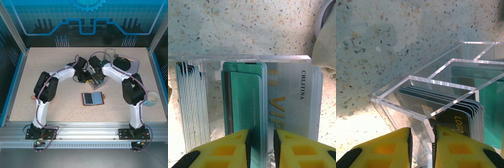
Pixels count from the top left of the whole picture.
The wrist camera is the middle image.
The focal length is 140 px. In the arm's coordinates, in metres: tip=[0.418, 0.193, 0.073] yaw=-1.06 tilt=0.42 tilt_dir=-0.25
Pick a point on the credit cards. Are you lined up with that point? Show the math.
Credit cards: pixel (242, 98)
Going straight down, the gripper lands at: (262, 136)
Offset right in the image ~ -0.012 m
Offset up in the image ~ 0.026 m
Image right, in the arm's axes = (cos(yaw), sin(yaw)) = (cos(-1.06), sin(-1.06)) = (0.489, -0.872)
Image up, in the arm's axes = (-sin(yaw), cos(yaw)) = (0.872, 0.489)
Move = offset right * image right + offset up * image up = -0.012 * (0.489, -0.872) + 0.026 * (0.872, 0.489) = (0.017, 0.023) m
New position = tip + move = (0.418, 0.193) + (0.017, 0.023) = (0.435, 0.216) m
Distance to move = sqrt(0.017**2 + 0.023**2) = 0.029 m
Lined up (within 0.02 m)? 0.029 >= 0.02, so no
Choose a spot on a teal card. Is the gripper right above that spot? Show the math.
Teal card: pixel (253, 119)
Going straight down, the gripper lands at: (262, 136)
Offset right in the image ~ -0.006 m
Offset up in the image ~ 0.014 m
Image right, in the arm's axes = (cos(yaw), sin(yaw)) = (cos(-1.06), sin(-1.06)) = (0.489, -0.872)
Image up, in the arm's axes = (-sin(yaw), cos(yaw)) = (0.872, 0.489)
Move = offset right * image right + offset up * image up = -0.006 * (0.489, -0.872) + 0.014 * (0.872, 0.489) = (0.009, 0.012) m
New position = tip + move = (0.418, 0.193) + (0.009, 0.012) = (0.427, 0.205) m
Distance to move = sqrt(0.009**2 + 0.012**2) = 0.015 m
Lined up (within 0.02 m)? 0.015 < 0.02, so yes
